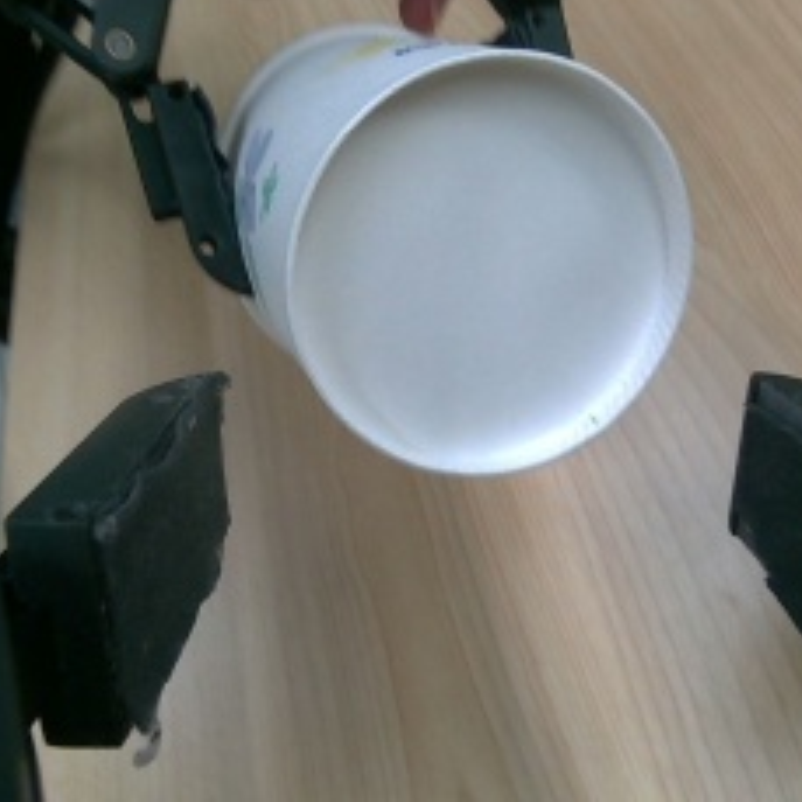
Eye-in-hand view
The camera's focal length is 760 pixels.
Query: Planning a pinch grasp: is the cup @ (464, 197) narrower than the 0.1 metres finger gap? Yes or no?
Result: yes
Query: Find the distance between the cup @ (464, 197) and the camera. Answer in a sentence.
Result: The depth is 0.118 metres.
